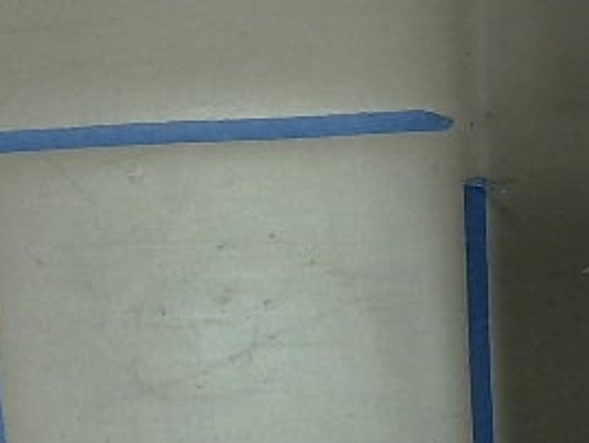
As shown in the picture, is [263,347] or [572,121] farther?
[263,347]

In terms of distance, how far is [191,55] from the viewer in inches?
18.74

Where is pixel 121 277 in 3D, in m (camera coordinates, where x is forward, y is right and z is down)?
(0.501, -0.082, 0.027)

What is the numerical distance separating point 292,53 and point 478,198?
0.358 ft

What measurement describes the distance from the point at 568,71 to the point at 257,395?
21.6 cm

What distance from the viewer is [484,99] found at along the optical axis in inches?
18.08

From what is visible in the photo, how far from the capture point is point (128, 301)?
1.651ft

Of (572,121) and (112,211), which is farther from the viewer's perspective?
(112,211)

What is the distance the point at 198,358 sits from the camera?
50.3 cm

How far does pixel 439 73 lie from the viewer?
460mm

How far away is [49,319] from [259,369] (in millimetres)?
105

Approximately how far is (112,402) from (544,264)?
0.222 m

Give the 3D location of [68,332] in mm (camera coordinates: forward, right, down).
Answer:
(511, -109, 54)

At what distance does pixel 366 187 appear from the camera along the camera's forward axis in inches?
18.71

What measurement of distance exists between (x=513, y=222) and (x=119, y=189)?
0.187m

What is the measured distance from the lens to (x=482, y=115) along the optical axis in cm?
46.1

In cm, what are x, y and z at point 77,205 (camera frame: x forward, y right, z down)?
(49.8, -10.2, -0.8)

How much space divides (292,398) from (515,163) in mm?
158

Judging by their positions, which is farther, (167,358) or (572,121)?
(167,358)

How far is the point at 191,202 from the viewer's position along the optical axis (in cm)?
48.9

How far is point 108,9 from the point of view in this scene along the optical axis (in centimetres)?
47.8
